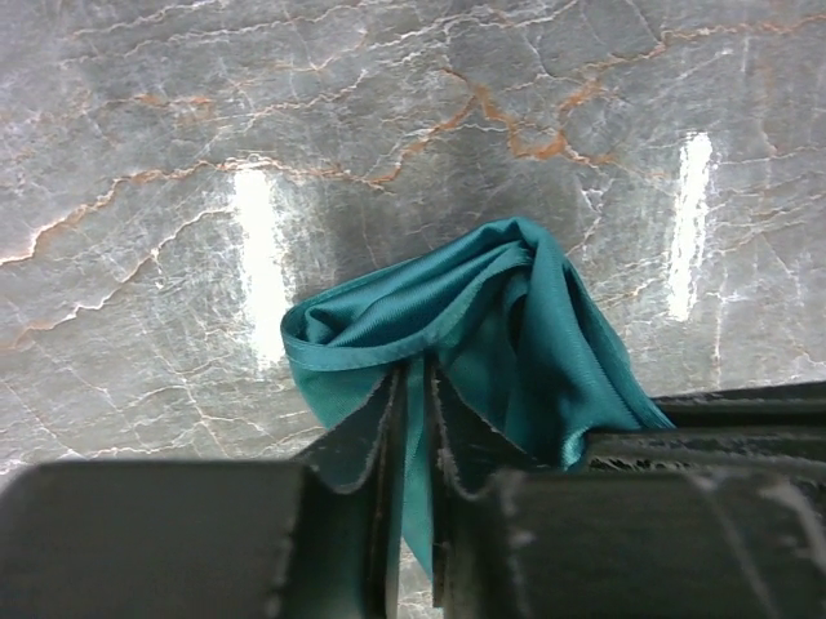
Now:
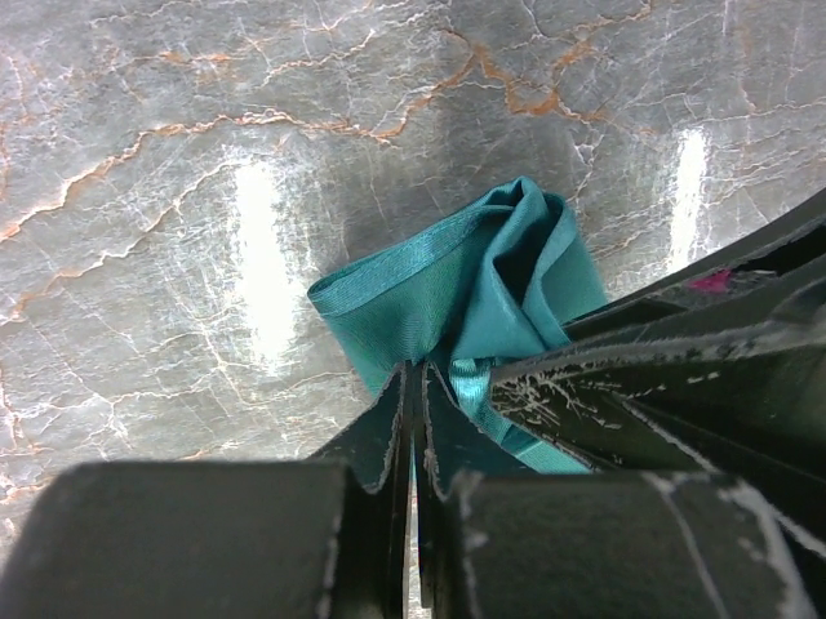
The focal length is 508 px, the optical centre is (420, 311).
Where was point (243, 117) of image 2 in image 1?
[225, 163]
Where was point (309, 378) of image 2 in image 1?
[297, 432]
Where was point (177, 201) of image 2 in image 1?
[155, 251]
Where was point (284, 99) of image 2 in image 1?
[269, 144]
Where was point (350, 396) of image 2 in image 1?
hidden
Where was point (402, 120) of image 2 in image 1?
[396, 165]
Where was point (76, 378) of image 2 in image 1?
[49, 434]
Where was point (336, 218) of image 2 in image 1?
[325, 268]
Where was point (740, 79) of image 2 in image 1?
[760, 120]
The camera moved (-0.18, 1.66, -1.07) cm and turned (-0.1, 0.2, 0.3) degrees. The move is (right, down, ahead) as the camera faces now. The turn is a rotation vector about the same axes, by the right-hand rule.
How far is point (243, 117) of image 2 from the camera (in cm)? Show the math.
Match in image 1: (225, 163)
Lens distortion: small
Without the rotation = (225, 163) rotated by (0.1, -0.2, -0.3) degrees = (222, 163)
Shift in y = 163 − 117 = 46 px
Pixels from centre = 163 − 311 = -148 px
Depth = (focal length × move down − pixels from centre × move ahead) ÷ shift = (508 × 1.66 − (-148) × (-1.07)) ÷ 46 = (843.28 − 158.36) ÷ 46 = 684.92 ÷ 46 = 14.9 cm
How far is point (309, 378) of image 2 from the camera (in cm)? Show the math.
Match in image 1: (297, 432)
Lens distortion: small
Without the rotation = (297, 432) rotated by (0.1, -0.2, -0.3) degrees = (296, 432)
Shift in y = 432 − 378 = 54 px
Pixels from centre = 432 − 311 = 121 px
Depth = (focal length × move down − pixels from centre × move ahead) ÷ shift = (508 × 1.66 − 121 × (-1.07)) ÷ 54 = (843.28 − (-129.47)) ÷ 54 = 972.75 ÷ 54 = 18.0 cm
